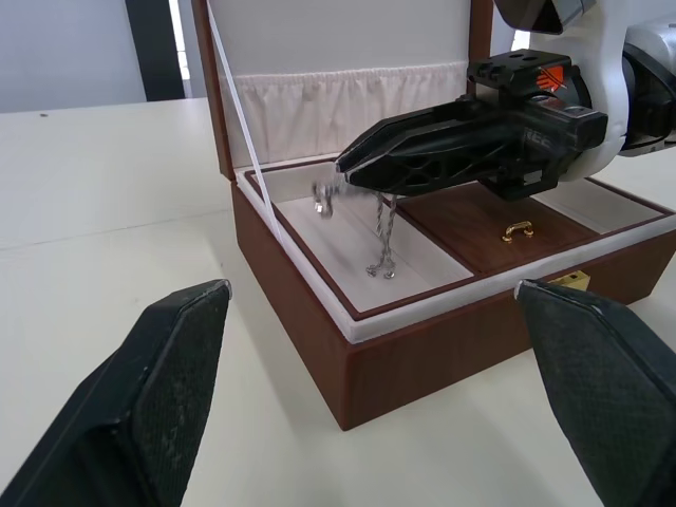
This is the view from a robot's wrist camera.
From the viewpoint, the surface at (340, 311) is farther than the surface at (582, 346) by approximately 8.4 centimetres.
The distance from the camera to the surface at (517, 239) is 20.8 centimetres.
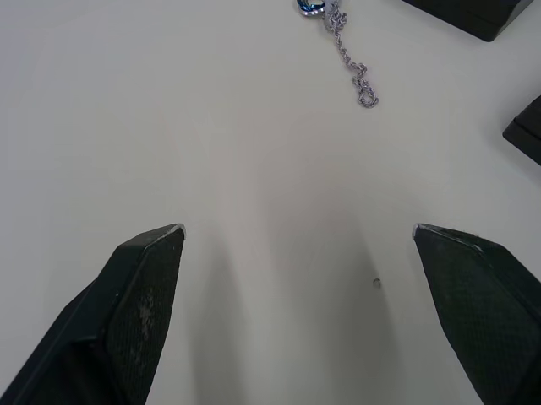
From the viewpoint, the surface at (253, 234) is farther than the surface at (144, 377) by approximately 6.0 centimetres.
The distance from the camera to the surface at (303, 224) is 12.8 centimetres.
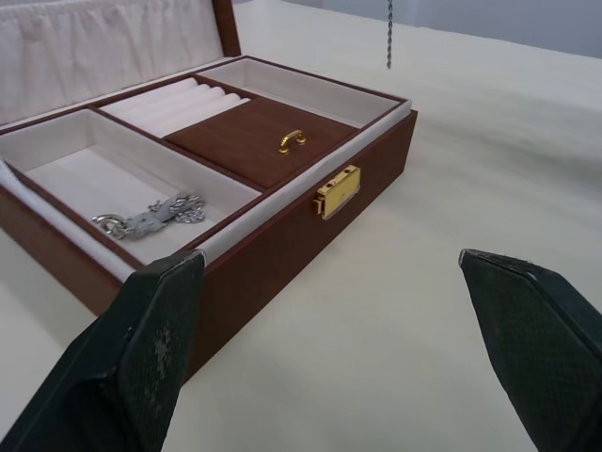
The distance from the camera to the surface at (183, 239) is 17.3 centimetres.
